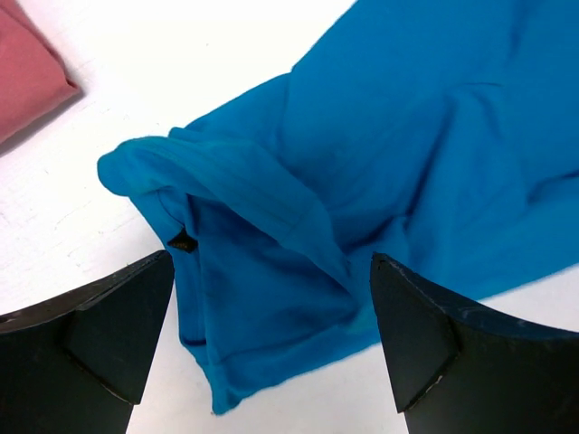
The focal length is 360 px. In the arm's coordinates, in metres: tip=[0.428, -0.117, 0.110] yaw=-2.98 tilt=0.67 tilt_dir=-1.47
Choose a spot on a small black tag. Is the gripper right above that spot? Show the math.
Small black tag: pixel (182, 241)
Where the gripper would land: (269, 236)
Offset right in the picture ≈ -0.057 m
Offset up in the picture ≈ -0.016 m
Picture right, in the arm's axes = (cos(yaw), sin(yaw)) = (cos(-2.98), sin(-2.98)) = (-0.987, -0.161)
Picture up, in the arm's axes = (-sin(yaw), cos(yaw)) = (0.161, -0.987)
Move = offset right * picture right + offset up * picture up = -0.057 * (-0.987, -0.161) + (-0.016) * (0.161, -0.987) = (0.054, 0.025) m
Goal = tip + move = (0.428, -0.117) + (0.054, 0.025) = (0.482, -0.092) m
Length of the move = sqrt(0.054^2 + 0.025^2) = 0.060 m
Lined up (within 0.02 m)? 0.060 >= 0.02, so no
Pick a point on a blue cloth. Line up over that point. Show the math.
Blue cloth: pixel (417, 142)
Where the gripper would land: (269, 236)
Offset right in the picture ≈ 0.091 m
Offset up in the picture ≈ 0.048 m
Picture right, in the arm's axes = (cos(yaw), sin(yaw)) = (cos(-2.98), sin(-2.98)) = (-0.987, -0.161)
Picture up, in the arm's axes = (-sin(yaw), cos(yaw)) = (0.161, -0.987)
Move = offset right * picture right + offset up * picture up = 0.091 * (-0.987, -0.161) + 0.048 * (0.161, -0.987) = (-0.082, -0.062) m
Goal = tip + move = (0.428, -0.117) + (-0.082, -0.062) = (0.346, -0.179) m
Length of the move = sqrt((-0.082)^2 + (-0.062)^2) = 0.103 m
Lined up to begin with (within 0.02 m)? 0.103 >= 0.02, so no
